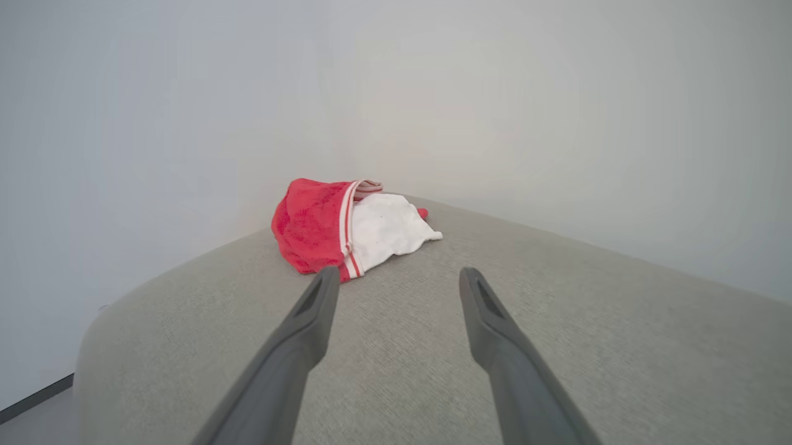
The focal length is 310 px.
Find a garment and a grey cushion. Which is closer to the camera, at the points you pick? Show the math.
Garment: at (317, 226), depth ≈ 36.9 cm
Grey cushion: at (664, 345), depth ≈ 20.8 cm
Comparison: 20.8 < 36.9
Closer to the camera: grey cushion
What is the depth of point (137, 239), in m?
0.72
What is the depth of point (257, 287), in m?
0.36
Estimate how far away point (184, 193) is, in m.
0.76
